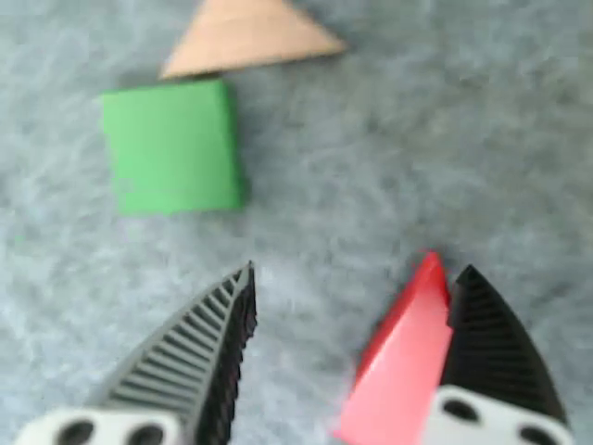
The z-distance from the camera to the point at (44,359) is 0.152 m.
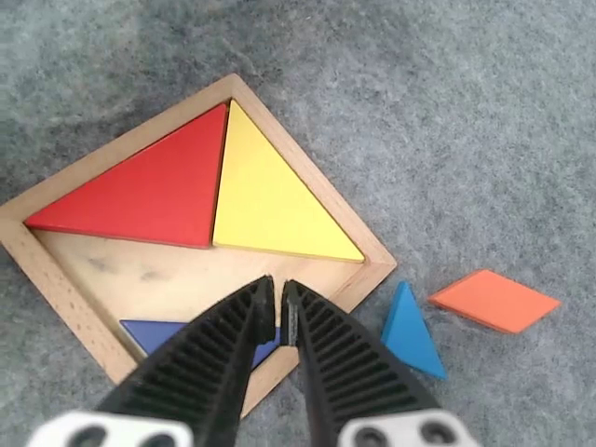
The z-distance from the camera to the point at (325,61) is 0.227 m.
